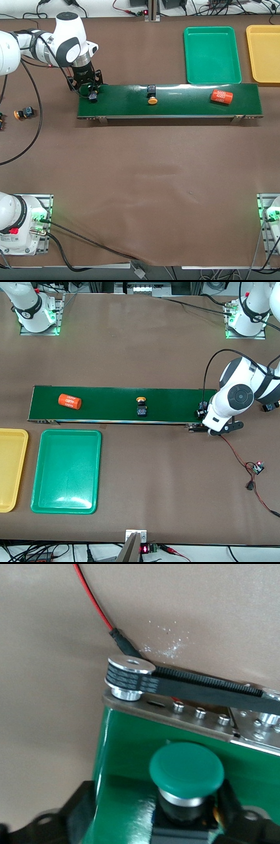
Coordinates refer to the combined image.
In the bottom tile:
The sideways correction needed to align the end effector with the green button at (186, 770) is 2 cm right.
